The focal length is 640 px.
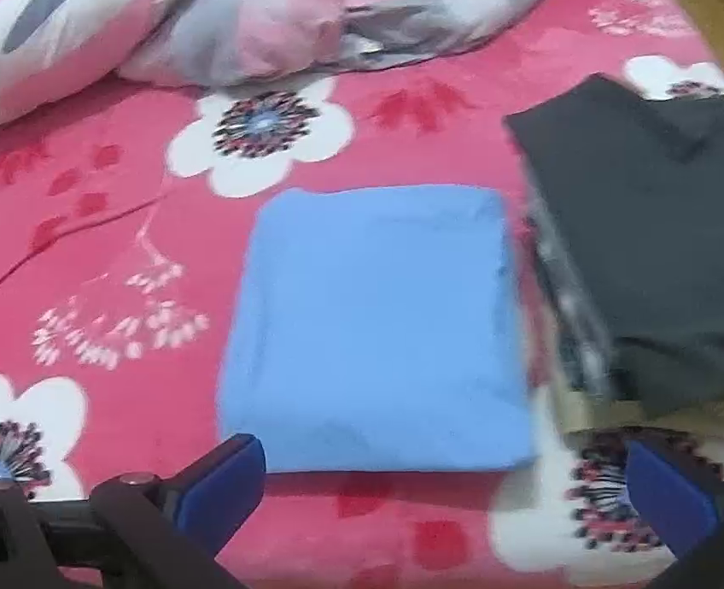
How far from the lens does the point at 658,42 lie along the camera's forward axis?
0.835 m

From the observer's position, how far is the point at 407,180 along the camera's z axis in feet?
2.359

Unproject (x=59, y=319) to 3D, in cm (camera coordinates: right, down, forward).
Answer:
(-34.7, 2.7, 66.6)

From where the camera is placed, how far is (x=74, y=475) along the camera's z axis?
0.549 metres

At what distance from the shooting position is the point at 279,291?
0.554 meters

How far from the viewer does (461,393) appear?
47.4 centimetres

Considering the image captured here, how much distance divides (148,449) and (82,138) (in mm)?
517

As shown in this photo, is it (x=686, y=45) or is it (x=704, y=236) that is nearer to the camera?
(x=704, y=236)

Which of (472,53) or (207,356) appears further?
(472,53)

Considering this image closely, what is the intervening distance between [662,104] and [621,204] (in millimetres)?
130

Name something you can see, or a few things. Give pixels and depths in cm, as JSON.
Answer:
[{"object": "bed", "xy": [347, 538], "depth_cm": 49.8}]

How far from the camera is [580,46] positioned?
2.730ft

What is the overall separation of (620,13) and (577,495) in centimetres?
76.8

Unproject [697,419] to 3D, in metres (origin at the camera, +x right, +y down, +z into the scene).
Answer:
(0.284, 0.107, 0.480)

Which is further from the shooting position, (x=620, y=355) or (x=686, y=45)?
(x=686, y=45)

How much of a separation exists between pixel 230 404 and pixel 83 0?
23.79 inches

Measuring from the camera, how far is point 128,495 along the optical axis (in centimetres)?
8.9

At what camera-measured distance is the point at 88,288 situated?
68.8cm
